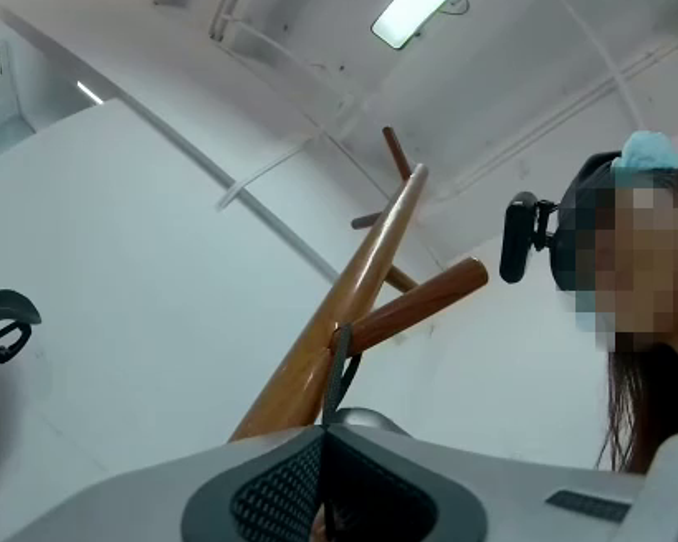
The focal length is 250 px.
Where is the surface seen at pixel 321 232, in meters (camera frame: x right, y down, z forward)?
(-0.088, -0.202, 1.288)

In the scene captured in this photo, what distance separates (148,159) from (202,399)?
3.474ft

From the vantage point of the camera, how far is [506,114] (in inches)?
53.32

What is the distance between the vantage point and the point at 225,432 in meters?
0.667

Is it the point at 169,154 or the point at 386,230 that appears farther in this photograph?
the point at 169,154

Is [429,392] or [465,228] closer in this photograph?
[429,392]

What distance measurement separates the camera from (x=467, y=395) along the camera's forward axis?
38.38 inches

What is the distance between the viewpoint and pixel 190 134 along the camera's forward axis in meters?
1.073

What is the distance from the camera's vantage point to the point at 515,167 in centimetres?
136.3

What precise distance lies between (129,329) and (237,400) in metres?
0.440

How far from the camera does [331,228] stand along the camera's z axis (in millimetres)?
1340

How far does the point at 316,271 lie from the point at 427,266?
3.025 ft

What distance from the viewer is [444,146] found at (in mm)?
1659

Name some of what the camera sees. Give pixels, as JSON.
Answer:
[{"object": "umbrella strap", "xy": [341, 370]}]

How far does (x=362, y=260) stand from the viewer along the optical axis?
0.168 m

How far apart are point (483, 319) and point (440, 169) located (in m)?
1.132

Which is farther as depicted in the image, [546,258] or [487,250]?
[487,250]

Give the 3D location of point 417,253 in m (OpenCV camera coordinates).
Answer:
(0.552, -0.128, 1.742)
